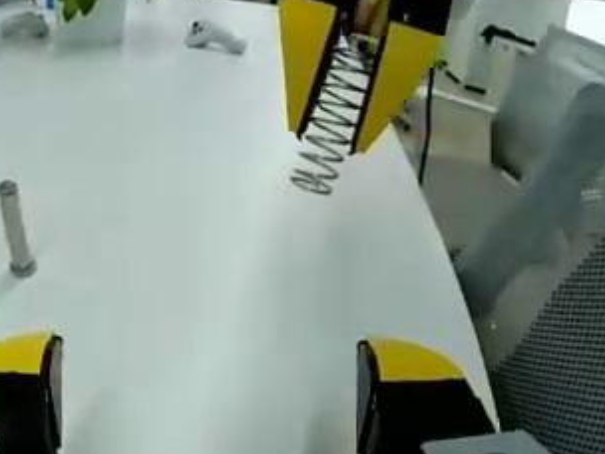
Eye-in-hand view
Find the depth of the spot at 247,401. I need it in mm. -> Roughly 185 millimetres.
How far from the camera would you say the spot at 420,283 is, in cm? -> About 28.2 centimetres from the camera.
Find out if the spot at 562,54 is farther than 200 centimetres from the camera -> Nope.
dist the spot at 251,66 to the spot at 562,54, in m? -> That's roughly 1.045 metres.
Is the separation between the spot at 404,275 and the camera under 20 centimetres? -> Nope.
